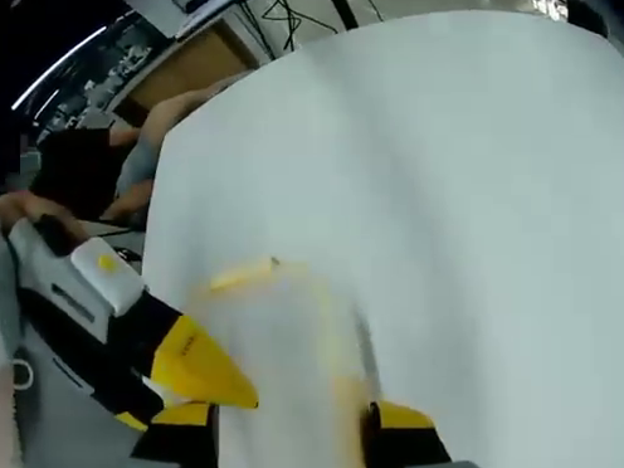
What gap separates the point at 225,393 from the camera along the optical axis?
0.085 m

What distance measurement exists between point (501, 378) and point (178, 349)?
18.1cm

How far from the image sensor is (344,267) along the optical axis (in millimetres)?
191

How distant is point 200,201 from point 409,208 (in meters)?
0.227

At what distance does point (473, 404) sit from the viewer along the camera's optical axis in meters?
0.117

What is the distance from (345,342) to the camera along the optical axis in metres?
0.167

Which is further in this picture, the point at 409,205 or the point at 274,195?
the point at 274,195

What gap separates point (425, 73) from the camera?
24.4 cm

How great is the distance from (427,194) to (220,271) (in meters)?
0.191

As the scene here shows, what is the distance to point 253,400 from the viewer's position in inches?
3.62

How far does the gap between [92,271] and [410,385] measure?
7.07 inches

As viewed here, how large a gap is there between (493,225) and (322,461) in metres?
0.207

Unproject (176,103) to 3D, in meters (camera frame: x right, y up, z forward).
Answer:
(-0.401, 0.424, 0.675)

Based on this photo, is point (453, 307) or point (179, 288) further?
point (179, 288)

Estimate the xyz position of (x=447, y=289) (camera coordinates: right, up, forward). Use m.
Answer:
(0.090, -0.034, 0.156)

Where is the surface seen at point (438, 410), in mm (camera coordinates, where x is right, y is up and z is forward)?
(83, -106, 125)

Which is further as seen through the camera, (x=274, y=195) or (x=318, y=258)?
(x=274, y=195)

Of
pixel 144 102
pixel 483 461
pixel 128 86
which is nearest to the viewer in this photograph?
pixel 483 461

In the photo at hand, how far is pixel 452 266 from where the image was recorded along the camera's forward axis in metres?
0.161

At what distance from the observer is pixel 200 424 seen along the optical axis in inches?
2.63

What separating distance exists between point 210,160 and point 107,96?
4856 millimetres

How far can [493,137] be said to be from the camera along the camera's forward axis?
184mm

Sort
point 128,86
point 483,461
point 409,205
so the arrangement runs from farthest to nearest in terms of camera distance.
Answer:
point 128,86 → point 409,205 → point 483,461
